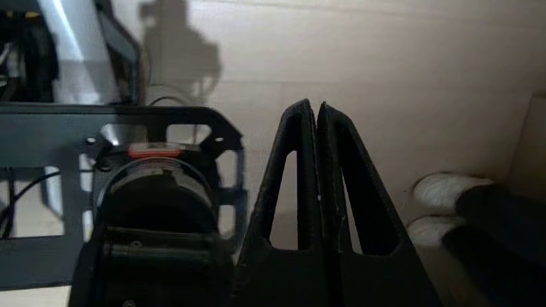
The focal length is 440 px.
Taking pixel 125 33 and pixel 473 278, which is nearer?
pixel 125 33

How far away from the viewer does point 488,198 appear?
4.243ft

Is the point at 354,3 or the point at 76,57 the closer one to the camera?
the point at 76,57

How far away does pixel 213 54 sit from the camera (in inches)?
43.86

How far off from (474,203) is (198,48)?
0.937m

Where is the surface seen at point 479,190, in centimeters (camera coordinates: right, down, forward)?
(64.2, 11.3, 134.2)

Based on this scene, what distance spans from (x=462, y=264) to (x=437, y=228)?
0.493ft

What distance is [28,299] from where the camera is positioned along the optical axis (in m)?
1.290

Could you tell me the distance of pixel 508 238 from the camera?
1165 mm

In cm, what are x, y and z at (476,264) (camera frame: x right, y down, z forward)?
(61.4, 33.4, 130.9)

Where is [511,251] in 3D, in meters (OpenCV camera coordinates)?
(0.655, 0.269, 1.190)

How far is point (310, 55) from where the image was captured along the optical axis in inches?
45.95

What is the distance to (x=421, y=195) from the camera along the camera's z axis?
141.0cm

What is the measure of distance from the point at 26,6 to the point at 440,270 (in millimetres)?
1502

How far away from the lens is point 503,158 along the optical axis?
1451 mm

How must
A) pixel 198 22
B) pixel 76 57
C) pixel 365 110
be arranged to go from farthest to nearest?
pixel 365 110
pixel 198 22
pixel 76 57

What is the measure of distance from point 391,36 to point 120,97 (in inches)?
29.42

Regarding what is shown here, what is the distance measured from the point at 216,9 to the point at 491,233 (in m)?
0.973

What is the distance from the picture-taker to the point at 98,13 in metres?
0.796

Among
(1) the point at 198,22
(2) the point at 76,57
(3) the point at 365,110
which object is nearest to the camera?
(2) the point at 76,57

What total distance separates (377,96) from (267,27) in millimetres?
386

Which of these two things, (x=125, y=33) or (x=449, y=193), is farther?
(x=449, y=193)

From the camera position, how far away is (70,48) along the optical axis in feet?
2.591
